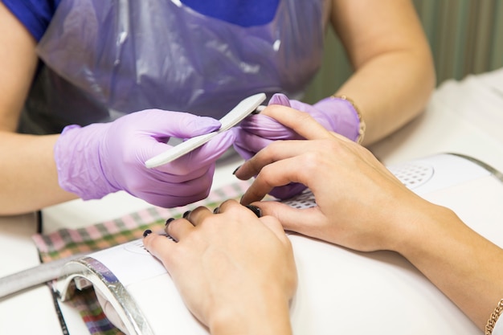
Input: What's the as-the-crow-flies distance from the gold bracelet at (360, 118) to the white nail file at (204, 138)?
Output: 13.6 inches
Input: i need the depth for the white nail file at (204, 138)
Output: 33.1 inches
Input: What's the camera depth reading for the gold bracelet at (360, 118)?
Output: 44.9 inches
Input: I'd like the distance from the camera to pixel (47, 40).
Output: 42.1 inches
Input: how far is it pixel (431, 218) to pixel (47, 40)
Output: 18.7 inches
Input: Please report the distance between the lens and pixel (152, 189).
Output: 36.4 inches
